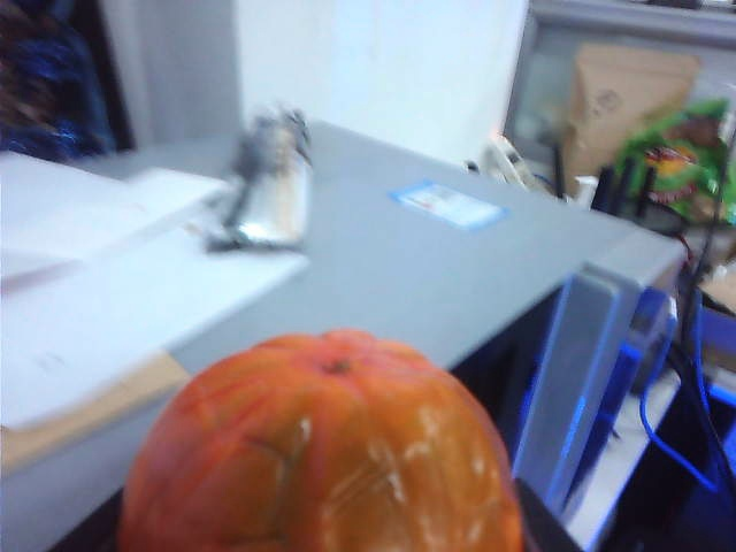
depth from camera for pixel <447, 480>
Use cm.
7.5
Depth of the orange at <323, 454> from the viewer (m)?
0.070
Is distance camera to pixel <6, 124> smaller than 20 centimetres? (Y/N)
N.
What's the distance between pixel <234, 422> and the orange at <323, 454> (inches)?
0.6
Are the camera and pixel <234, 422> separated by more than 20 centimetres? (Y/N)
N.
